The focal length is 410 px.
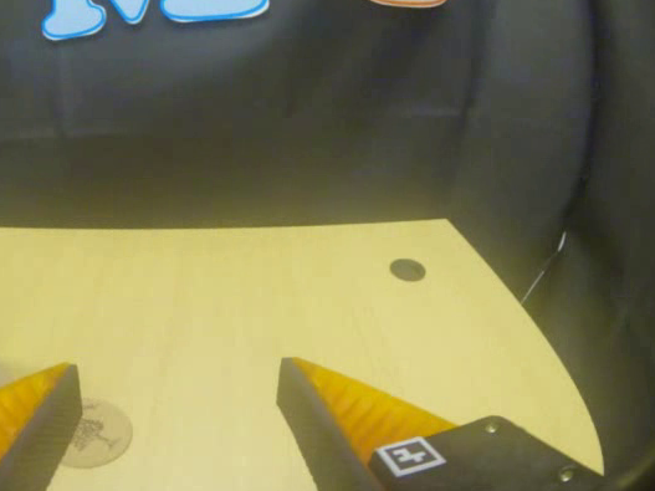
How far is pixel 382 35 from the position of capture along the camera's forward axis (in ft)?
1.732

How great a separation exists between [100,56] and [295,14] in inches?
12.09

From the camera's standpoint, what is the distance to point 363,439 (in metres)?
0.106

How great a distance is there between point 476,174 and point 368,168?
20.9 centimetres

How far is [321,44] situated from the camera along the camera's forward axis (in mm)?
518

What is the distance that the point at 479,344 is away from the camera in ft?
1.549

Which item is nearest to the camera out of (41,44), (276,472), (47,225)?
(276,472)

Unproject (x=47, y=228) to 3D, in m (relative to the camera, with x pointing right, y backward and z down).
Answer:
(-0.517, -0.611, -0.026)

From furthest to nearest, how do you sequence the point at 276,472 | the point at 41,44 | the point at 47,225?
1. the point at 47,225
2. the point at 41,44
3. the point at 276,472

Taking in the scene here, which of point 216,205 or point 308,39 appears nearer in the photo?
point 308,39

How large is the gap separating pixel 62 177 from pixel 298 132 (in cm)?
41.6

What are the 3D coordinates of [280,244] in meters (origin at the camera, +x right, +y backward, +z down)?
(-0.074, -0.628, -0.002)

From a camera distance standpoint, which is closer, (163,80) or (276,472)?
(276,472)

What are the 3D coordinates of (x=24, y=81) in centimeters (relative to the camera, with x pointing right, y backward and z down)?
(-47.1, -45.1, -30.4)

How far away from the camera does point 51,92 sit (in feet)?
1.553

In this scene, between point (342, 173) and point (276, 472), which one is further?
point (342, 173)

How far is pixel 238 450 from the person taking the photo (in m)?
0.321

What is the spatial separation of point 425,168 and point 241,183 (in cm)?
32.0

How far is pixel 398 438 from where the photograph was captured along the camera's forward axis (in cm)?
10.6

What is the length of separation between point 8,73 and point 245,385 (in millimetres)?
651

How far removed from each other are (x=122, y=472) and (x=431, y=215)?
0.654 meters

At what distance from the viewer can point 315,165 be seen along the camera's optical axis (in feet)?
2.069

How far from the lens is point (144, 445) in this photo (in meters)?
0.301
